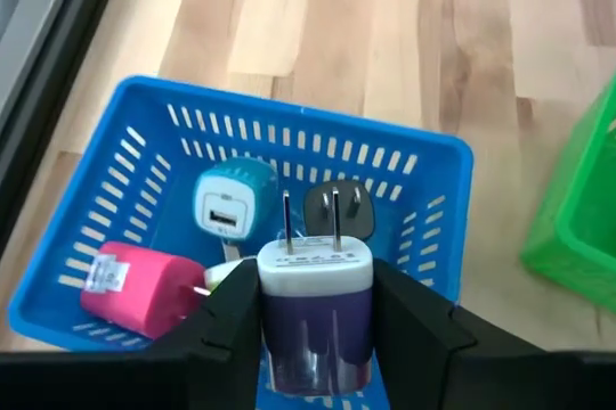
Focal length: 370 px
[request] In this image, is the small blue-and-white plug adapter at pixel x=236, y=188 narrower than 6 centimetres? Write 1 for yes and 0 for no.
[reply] 1
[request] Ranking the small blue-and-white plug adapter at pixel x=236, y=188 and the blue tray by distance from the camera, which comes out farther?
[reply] the blue tray
